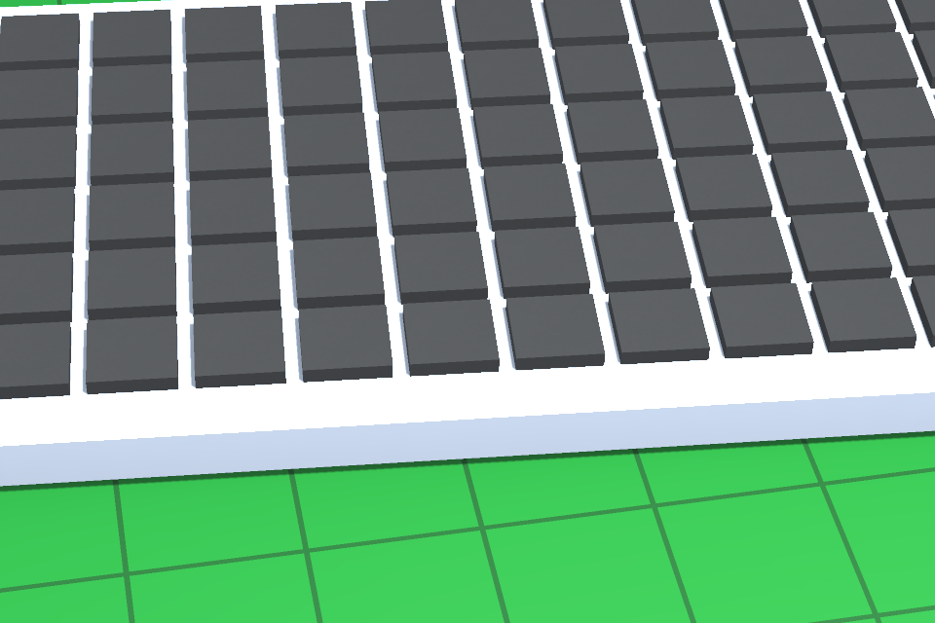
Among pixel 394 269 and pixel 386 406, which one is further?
pixel 394 269

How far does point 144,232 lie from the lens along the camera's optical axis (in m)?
0.447

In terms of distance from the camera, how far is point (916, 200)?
459 mm

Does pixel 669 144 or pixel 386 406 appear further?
pixel 669 144

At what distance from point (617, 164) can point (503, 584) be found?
0.097 meters

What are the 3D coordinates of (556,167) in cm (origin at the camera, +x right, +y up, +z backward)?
(1.7, 2.8, -46.3)

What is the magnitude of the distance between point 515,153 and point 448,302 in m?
0.045

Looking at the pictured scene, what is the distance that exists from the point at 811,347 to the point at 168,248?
12.0 cm

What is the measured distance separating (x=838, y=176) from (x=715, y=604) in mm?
101

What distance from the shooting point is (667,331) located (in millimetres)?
430

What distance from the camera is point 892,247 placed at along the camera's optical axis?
17.82 inches

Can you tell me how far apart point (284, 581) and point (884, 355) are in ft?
0.380

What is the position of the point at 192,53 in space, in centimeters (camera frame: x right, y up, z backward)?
(-5.6, 5.3, -48.8)

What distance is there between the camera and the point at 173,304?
432 mm

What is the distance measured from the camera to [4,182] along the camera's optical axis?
1.500ft

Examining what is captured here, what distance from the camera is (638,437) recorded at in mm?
427

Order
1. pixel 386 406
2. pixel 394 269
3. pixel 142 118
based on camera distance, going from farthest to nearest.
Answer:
1. pixel 142 118
2. pixel 394 269
3. pixel 386 406

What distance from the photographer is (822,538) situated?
0.416 m

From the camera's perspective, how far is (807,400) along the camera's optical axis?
42.5 centimetres

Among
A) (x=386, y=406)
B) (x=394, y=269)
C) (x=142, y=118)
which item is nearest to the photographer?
(x=386, y=406)

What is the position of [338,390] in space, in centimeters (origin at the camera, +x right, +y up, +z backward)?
(-2.3, -1.4, -42.1)

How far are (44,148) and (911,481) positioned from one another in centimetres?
17.8

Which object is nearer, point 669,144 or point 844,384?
point 844,384
